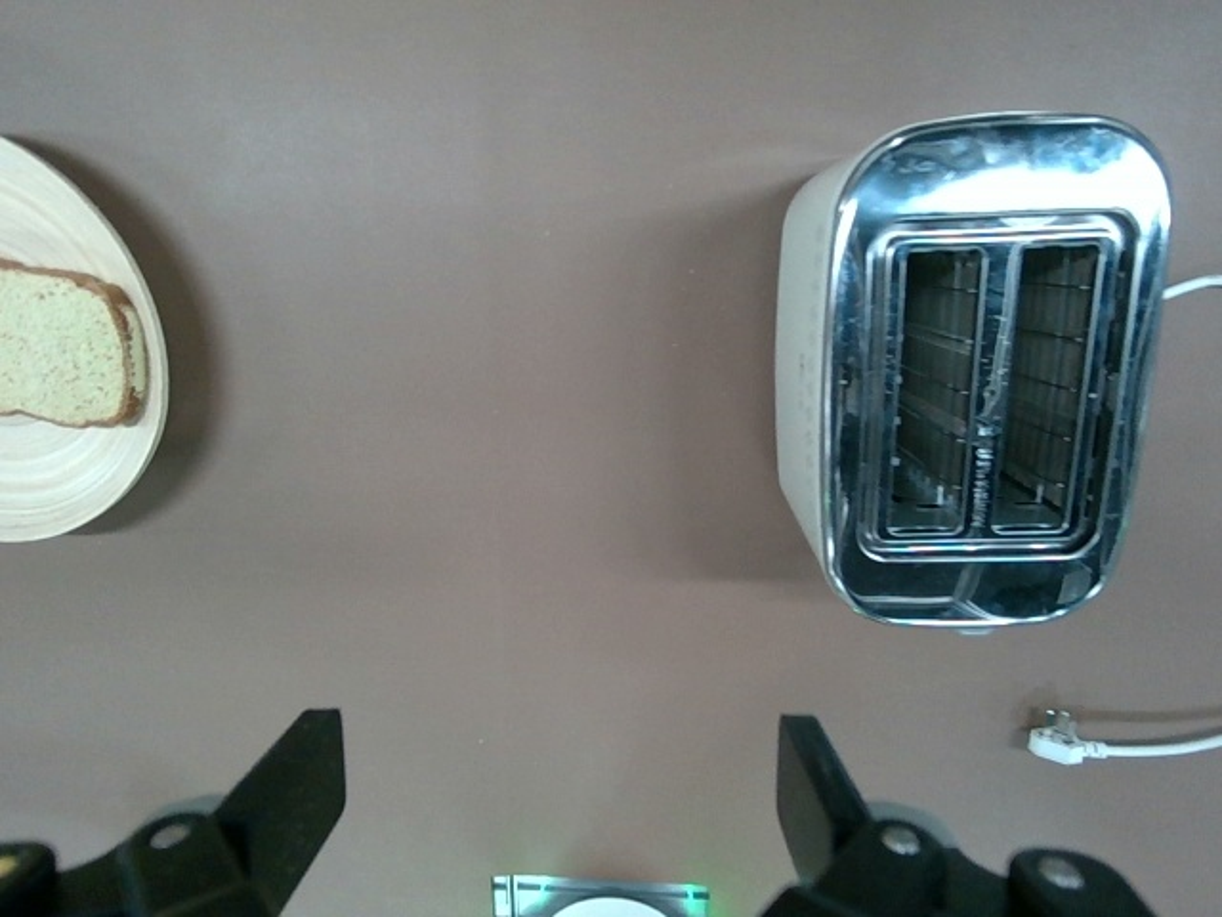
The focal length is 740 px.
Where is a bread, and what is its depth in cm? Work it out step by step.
Pixel: (73, 362)
Opposite edges: (73, 272), (73, 426)
Size in the image = 426 − 272 = 154 px
Real size ≈ 11.0 cm
Depth = focal length × real size ÷ size in the image = 740 × 11.0 ÷ 154 = 52.9 cm
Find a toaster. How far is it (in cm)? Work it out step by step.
Pixel: (969, 291)
Opposite edges: (949, 626), (983, 115)
Size in the image = √((983 − 949)² + (626 − 115)²) = 512 px
Real size ≈ 24.6 cm
Depth = focal length × real size ÷ size in the image = 740 × 24.6 ÷ 512 = 35.6 cm
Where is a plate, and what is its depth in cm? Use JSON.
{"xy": [65, 476], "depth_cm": 55.6}
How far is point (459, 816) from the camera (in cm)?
65.6
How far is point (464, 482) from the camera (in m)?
0.57
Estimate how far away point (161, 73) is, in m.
0.51
